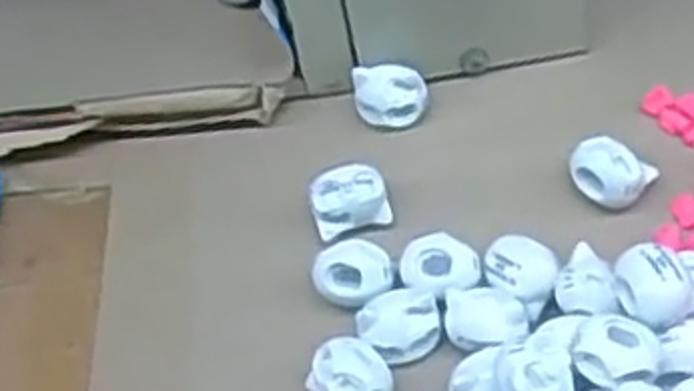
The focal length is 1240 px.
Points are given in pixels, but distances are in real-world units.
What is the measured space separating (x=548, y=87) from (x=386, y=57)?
0.197ft

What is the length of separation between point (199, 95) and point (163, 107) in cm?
1.4

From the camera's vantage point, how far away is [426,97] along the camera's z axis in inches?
17.52

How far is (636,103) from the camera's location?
0.435 metres

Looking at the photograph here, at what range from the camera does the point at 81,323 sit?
1.367 ft

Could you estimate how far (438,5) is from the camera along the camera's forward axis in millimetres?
441

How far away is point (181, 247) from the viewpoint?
432 millimetres

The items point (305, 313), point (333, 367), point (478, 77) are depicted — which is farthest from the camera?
point (478, 77)

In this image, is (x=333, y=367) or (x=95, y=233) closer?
(x=333, y=367)

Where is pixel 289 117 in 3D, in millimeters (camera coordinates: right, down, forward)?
(-21, -29, 462)

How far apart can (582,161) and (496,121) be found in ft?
0.149

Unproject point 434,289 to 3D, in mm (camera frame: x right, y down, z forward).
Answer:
(27, 29, 383)

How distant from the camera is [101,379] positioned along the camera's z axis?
1.319ft

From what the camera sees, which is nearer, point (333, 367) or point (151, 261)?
point (333, 367)

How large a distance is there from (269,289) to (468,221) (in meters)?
0.070

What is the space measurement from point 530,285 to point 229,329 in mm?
99

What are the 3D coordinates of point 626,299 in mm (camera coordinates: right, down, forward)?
(83, 31, 360)

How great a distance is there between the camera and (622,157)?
0.403 metres

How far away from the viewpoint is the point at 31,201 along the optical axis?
1.496ft

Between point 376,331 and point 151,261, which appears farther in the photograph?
point 151,261

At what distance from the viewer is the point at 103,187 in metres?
0.457

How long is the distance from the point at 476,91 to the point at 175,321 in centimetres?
13.7

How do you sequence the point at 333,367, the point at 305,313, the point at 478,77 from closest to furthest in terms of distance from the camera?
the point at 333,367, the point at 305,313, the point at 478,77
